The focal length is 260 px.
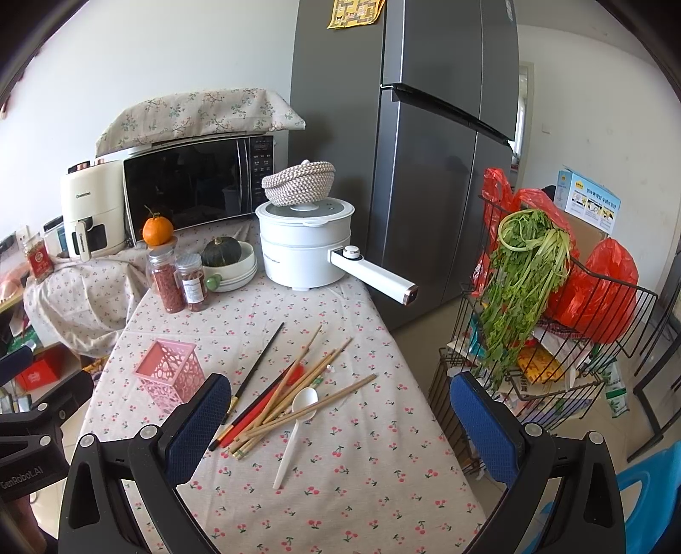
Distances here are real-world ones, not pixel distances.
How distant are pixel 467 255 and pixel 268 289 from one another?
2.716ft

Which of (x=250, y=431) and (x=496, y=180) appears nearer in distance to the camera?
(x=250, y=431)

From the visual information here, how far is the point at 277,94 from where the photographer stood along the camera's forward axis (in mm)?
544

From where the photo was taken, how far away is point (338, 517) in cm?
22.0

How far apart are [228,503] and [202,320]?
14.90 inches

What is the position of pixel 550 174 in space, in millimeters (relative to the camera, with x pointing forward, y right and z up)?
(1718, 2010, 1210)

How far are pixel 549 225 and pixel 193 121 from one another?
75.1cm

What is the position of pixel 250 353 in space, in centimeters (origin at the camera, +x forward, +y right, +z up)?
(44.2, -16.4, -9.5)

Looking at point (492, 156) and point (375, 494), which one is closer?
point (375, 494)

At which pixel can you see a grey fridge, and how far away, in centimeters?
[426,149], 59.3 centimeters

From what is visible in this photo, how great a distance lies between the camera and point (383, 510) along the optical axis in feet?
0.746

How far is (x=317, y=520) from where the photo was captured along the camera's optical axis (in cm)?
21.5

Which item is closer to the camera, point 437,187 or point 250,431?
point 250,431

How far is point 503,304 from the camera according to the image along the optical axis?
279 millimetres

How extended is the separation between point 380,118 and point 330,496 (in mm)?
746

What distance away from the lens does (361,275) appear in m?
0.515

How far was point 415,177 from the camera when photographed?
62.1 centimetres

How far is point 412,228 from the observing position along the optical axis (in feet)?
2.328
